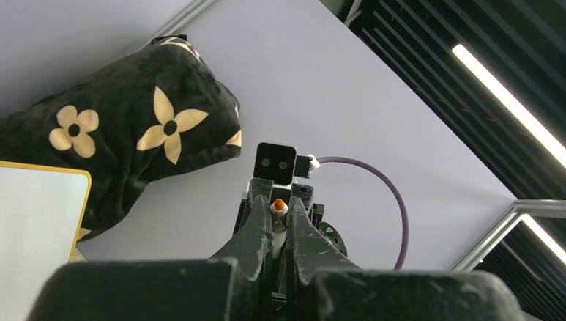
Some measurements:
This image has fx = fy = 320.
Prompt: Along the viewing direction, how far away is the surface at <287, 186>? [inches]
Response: Estimated at 12.9 inches.

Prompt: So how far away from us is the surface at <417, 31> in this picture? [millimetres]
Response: 2642 millimetres from the camera.

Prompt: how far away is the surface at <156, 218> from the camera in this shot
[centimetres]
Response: I'd say 82.8 centimetres.

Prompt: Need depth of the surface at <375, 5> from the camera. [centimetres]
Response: 284.3 centimetres, roughly.

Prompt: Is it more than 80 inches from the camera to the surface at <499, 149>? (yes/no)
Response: Yes

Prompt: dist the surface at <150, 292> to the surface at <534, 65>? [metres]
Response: About 2.799 metres.

